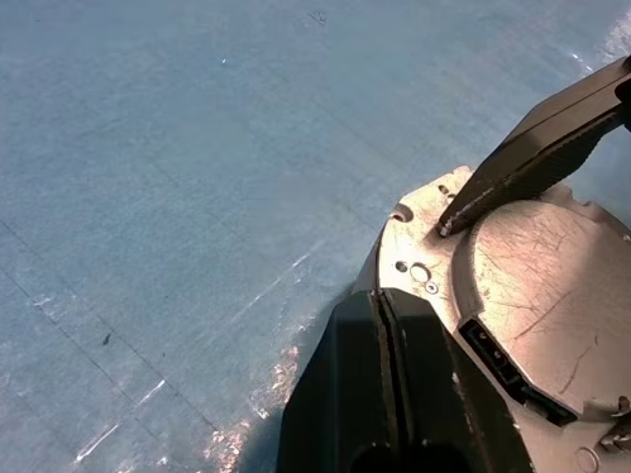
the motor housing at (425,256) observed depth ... 12.2 centimeters.
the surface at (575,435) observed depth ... 10.2 centimeters.
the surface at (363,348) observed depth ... 7.4 centimeters.
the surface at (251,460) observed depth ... 12.2 centimeters.
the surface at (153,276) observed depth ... 14.2 centimeters.
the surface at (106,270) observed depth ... 14.0 centimeters.
